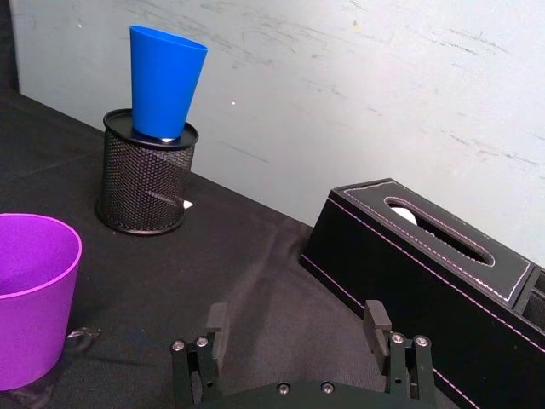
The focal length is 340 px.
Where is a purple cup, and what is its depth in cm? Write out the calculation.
Pixel: (40, 247)
Opposite edges: (40, 216), (40, 377)
Apparent span = 377 - 216 = 161 px
Physical span ≈ 9.1 cm
Distance from the camera = focal length × physical span / apparent span = 340 × 9.1 / 161 = 19.2 cm
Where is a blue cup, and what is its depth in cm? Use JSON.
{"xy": [167, 61], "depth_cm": 26.1}
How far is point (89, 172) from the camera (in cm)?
39.3
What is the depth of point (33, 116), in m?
0.468
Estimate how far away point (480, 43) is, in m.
0.517
